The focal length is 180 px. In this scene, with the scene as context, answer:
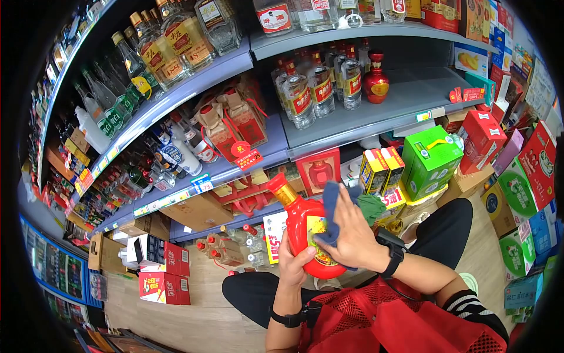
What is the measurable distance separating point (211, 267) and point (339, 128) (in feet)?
3.500

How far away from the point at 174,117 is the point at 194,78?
218 millimetres

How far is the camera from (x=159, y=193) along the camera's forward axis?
675 mm

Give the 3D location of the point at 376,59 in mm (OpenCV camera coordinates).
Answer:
(283, -406, 476)

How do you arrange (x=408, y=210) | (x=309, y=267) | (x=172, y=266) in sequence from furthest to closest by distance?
(x=172, y=266)
(x=408, y=210)
(x=309, y=267)

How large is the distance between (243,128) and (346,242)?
46.6cm

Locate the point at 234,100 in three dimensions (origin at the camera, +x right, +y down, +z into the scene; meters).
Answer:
(-0.175, -0.228, 0.478)

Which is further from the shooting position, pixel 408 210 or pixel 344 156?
pixel 344 156

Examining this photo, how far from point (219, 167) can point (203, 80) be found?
1.203 ft

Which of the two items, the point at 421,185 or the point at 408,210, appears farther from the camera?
the point at 408,210

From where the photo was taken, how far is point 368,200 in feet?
2.060

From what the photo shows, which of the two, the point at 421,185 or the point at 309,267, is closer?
the point at 309,267

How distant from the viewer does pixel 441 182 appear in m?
0.604

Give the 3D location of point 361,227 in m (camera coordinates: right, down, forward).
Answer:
(0.120, 0.087, 0.299)

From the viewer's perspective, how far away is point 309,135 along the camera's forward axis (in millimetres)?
631

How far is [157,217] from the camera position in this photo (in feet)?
2.880

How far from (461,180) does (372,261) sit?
766 mm

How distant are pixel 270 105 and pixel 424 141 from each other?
674 millimetres

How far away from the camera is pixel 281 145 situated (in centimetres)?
62.4

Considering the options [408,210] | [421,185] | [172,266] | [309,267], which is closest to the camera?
[309,267]

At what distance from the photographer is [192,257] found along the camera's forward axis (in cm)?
100.2

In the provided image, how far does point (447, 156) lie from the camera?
48.4 cm

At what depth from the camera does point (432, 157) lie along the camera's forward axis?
508mm
